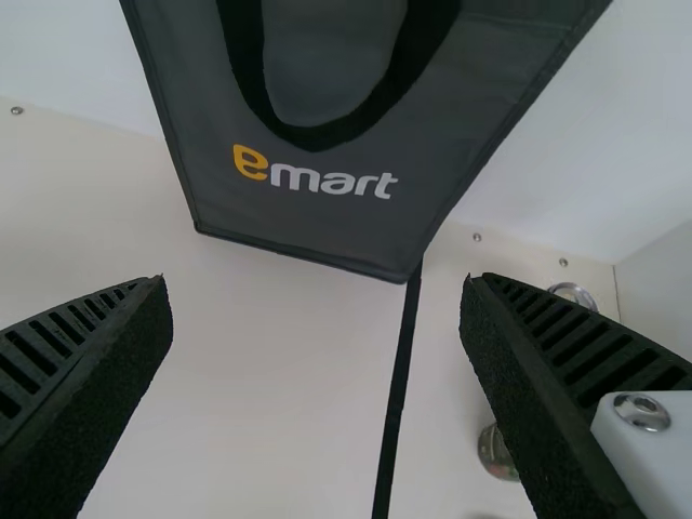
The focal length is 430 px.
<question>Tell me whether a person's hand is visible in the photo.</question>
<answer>No, there is no person's hand in view.</answer>
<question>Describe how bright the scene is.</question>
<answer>The scene is brightly and fairly evenly lit.</answer>
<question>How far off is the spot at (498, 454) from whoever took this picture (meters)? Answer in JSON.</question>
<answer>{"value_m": 0.446}</answer>
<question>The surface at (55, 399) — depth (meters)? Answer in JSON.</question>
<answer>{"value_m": 0.070}</answer>
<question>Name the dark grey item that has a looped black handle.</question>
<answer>An emart shopping bag</answer>
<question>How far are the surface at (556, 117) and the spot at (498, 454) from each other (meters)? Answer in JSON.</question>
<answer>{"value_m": 0.371}</answer>
